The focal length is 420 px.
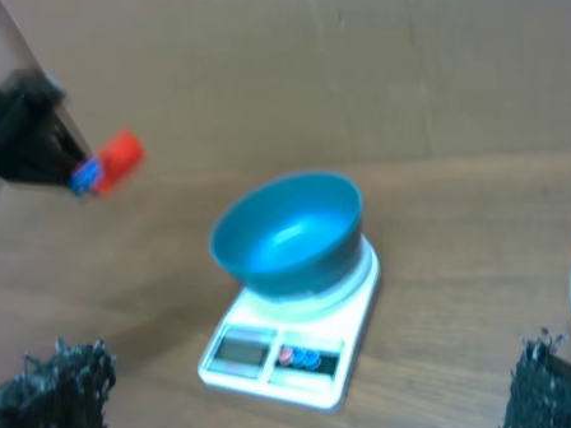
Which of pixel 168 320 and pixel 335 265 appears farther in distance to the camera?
pixel 168 320

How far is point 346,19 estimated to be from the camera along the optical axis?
0.580 meters

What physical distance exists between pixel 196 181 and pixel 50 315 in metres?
0.357

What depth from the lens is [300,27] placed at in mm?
617

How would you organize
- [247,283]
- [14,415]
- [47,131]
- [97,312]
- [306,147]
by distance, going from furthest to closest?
[306,147]
[97,312]
[247,283]
[47,131]
[14,415]

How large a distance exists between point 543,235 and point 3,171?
517mm

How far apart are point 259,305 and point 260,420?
12.2cm

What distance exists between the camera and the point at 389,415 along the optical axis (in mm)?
335

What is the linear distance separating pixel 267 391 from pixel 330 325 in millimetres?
85

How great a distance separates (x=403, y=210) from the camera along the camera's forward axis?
0.553 metres

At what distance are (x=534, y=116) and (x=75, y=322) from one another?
0.695 m

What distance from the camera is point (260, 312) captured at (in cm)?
45.1

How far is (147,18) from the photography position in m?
0.733

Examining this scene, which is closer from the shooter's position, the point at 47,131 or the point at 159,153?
the point at 47,131

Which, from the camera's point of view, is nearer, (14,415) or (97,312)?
(14,415)

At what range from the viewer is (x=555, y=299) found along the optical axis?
36.4 centimetres

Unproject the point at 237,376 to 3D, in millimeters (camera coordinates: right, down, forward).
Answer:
(-46, 157, 403)

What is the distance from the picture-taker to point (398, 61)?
58.0cm

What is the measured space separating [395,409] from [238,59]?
580mm

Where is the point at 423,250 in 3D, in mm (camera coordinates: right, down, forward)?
(163, 43, 477)

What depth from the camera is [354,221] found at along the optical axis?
394mm

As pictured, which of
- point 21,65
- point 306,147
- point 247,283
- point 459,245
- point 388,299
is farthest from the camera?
point 21,65

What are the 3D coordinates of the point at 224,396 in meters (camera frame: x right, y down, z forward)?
(-0.059, 0.179, 0.409)
